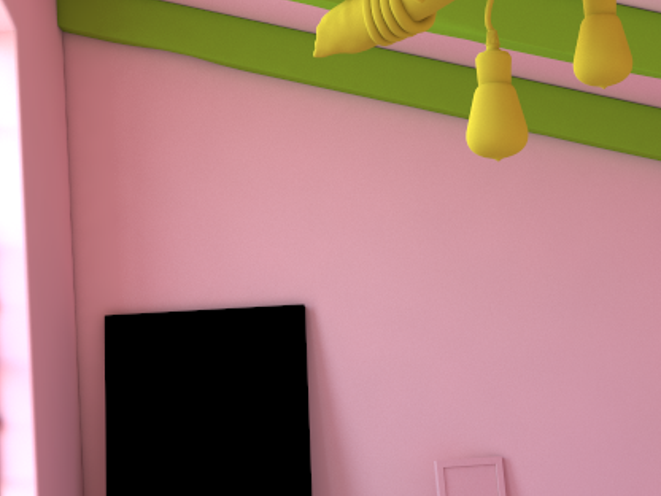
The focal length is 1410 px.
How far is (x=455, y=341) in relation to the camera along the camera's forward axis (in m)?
8.10

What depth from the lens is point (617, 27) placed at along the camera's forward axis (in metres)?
2.42

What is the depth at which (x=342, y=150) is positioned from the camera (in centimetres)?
825

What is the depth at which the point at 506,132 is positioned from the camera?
2.28 m

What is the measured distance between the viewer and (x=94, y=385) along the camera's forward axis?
8.16 m

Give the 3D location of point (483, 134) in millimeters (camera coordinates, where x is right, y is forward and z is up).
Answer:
(247, 2282, 182)

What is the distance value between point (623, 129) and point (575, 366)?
1378mm

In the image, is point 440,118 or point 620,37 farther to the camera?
point 440,118

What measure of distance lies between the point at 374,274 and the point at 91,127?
72.5 inches

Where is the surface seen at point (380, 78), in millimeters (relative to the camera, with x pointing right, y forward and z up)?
(289, 8142, 958)

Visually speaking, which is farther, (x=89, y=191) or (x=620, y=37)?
(x=89, y=191)

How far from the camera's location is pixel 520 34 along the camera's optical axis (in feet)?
20.9

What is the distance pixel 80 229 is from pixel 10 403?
4.74 feet

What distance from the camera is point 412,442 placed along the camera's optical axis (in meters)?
8.05

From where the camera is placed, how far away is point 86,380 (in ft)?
26.8

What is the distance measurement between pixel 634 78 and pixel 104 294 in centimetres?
322

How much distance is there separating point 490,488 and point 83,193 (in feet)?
9.51

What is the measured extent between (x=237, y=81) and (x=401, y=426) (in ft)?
7.25

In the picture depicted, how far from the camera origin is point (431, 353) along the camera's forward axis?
8.10 m

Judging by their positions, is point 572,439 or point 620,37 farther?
point 572,439

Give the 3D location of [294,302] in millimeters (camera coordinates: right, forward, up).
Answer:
(-205, 8163, -319)
